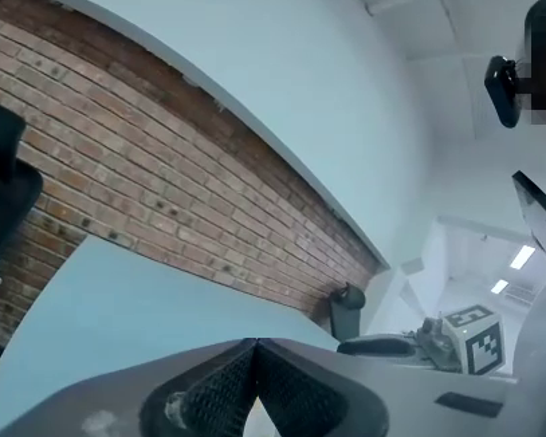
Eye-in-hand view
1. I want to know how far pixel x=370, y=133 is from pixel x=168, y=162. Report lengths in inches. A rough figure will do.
The distance is about 46 inches.
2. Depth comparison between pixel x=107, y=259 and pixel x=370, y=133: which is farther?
It's pixel x=370, y=133.
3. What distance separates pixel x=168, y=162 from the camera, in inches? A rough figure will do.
That's 27 inches.
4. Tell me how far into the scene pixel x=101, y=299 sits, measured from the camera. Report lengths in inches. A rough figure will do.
It's 12 inches away.
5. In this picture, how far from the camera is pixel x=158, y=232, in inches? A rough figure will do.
28 inches or so.
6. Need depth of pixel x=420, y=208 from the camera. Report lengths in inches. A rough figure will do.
About 72 inches.
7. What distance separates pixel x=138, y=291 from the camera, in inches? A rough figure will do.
Roughly 17 inches from the viewpoint.
